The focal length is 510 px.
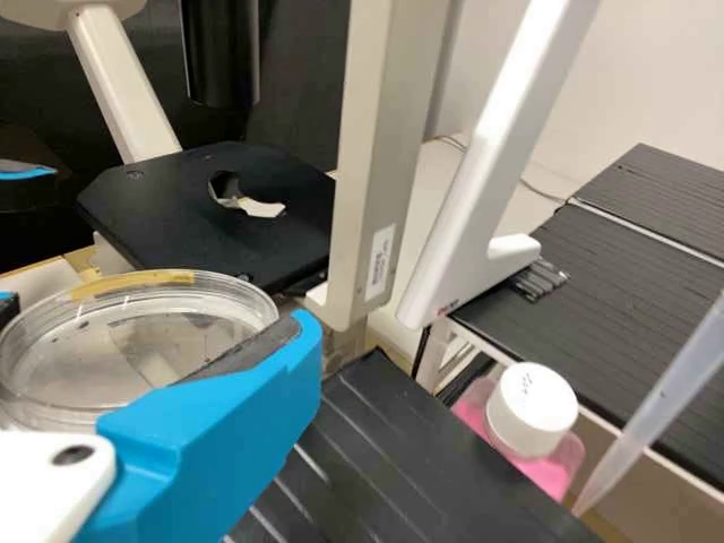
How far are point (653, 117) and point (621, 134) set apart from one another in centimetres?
5.0

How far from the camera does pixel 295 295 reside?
0.34 meters

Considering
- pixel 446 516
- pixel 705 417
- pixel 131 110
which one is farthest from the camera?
pixel 131 110

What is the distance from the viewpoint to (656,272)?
443 millimetres

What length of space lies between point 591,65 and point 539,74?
682mm

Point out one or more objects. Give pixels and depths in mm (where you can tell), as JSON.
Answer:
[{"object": "microscope stage", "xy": [171, 209], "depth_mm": 379}, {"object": "white-capped pink bottle", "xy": [533, 412], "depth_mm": 252}, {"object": "clear round petri dish", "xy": [126, 338]}]

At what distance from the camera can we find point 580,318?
37.1 cm

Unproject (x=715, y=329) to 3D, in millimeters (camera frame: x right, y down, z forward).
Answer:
(146, 24, 212)

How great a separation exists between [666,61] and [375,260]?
705 mm

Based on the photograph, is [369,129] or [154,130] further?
[154,130]

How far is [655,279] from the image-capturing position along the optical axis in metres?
0.43

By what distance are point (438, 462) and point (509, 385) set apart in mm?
53

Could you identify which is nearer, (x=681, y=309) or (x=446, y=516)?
(x=446, y=516)

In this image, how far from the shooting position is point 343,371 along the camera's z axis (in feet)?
0.97

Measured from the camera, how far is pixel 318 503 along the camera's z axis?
231 millimetres

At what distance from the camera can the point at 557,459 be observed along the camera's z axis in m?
0.27

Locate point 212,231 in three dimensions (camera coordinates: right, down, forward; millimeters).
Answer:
(-107, -28, 363)

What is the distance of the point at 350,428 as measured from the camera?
0.27 m
